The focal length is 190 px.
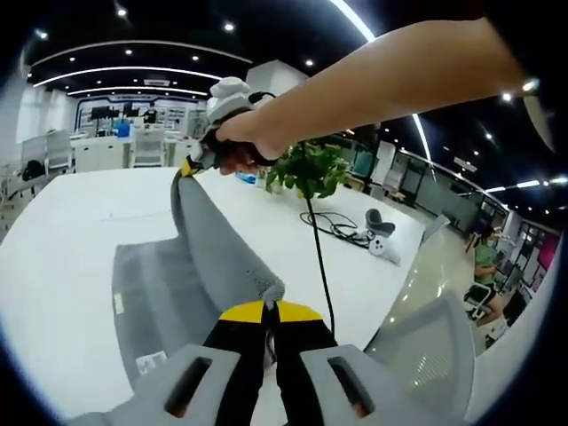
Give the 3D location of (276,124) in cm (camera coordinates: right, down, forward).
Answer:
(-0.3, -10.6, 20.0)

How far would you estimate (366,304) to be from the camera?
1.170 ft

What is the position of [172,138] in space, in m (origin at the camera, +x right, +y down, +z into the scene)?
(-1.559, -1.155, 2.273)

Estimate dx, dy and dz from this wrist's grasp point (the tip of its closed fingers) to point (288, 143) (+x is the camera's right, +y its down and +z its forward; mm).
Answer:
(15, -143, 101)

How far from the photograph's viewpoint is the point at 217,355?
0.06 metres

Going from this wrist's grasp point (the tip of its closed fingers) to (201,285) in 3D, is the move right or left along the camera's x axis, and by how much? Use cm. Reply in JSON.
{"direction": "left", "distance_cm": 13.8}

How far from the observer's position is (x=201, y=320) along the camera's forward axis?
242 millimetres

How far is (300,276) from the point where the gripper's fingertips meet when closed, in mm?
302

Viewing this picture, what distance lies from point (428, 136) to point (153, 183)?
6427 millimetres

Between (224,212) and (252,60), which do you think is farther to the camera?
(252,60)

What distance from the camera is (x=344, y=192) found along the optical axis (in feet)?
5.01

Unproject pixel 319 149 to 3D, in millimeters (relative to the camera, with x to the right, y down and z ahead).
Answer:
(175, -286, 756)

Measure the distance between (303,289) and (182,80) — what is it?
21.163 ft

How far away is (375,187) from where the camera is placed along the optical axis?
312.5 centimetres

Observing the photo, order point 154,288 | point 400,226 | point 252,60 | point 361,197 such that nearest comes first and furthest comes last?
point 154,288 < point 400,226 < point 361,197 < point 252,60

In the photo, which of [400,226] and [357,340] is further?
[400,226]

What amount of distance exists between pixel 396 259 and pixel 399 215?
1.00 metres

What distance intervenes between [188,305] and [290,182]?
0.61 m

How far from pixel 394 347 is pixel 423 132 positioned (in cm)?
617.8

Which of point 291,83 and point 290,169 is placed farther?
point 291,83

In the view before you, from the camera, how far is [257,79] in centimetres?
320.5

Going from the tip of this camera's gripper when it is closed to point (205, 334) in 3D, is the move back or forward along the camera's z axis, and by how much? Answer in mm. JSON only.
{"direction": "forward", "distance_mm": 99}

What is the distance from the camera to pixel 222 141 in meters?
0.26

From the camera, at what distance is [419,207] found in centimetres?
505.2

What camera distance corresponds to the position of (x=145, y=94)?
12.421ft

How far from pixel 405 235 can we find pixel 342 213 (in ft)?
1.32

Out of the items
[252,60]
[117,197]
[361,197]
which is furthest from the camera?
[252,60]
